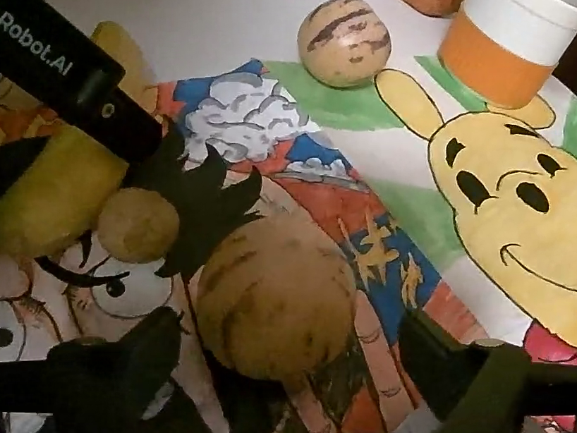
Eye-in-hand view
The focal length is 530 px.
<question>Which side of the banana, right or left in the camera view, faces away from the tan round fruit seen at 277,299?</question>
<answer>Left</answer>
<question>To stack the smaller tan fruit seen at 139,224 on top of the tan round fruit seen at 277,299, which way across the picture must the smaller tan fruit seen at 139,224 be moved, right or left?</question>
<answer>Right</answer>
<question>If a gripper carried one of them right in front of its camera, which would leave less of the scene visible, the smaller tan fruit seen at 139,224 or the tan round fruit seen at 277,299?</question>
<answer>The tan round fruit</answer>
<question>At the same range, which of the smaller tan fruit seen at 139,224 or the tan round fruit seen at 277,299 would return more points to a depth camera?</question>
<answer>The tan round fruit</answer>
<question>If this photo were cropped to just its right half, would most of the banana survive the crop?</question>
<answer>No</answer>
